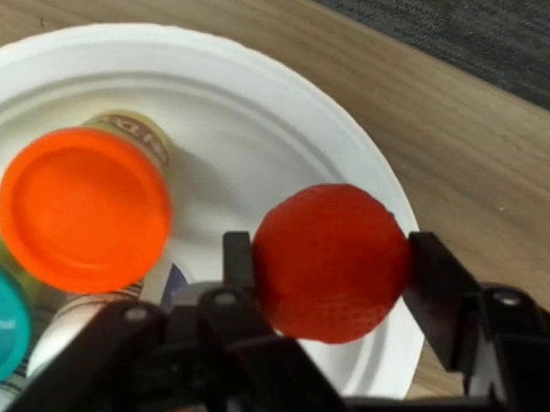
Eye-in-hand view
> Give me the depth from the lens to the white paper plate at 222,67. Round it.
approximately 19 cm
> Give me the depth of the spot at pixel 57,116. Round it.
approximately 20 cm
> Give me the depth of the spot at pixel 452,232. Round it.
approximately 24 cm
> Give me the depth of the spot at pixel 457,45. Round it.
approximately 127 cm
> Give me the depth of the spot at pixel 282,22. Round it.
approximately 20 cm
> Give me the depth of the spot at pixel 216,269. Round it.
approximately 23 cm
